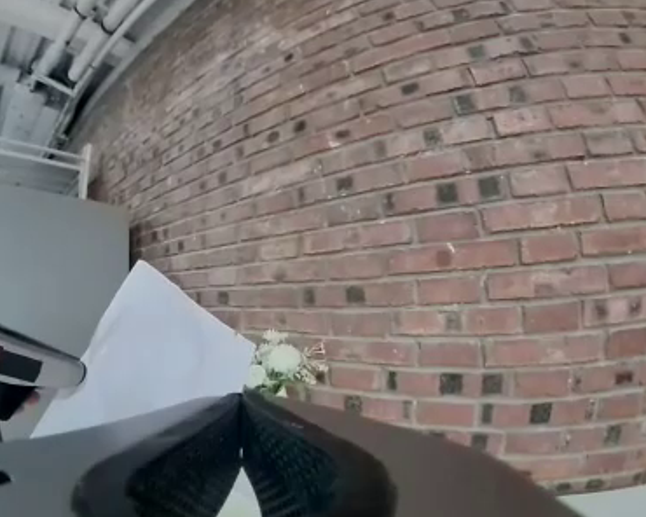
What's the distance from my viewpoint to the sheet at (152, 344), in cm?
Maybe 19.4 centimeters.
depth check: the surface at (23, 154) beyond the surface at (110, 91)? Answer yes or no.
No.
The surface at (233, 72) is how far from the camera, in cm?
Depth: 71.9 centimeters.
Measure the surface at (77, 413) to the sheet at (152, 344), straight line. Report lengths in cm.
My estimate is 9.4 centimeters.
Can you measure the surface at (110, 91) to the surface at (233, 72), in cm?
approx 116.2 centimeters
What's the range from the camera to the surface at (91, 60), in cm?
That's 86.7 centimeters.
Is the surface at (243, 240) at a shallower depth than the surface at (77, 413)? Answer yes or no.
No.
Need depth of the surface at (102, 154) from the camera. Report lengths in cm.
The depth is 106.9 centimeters.
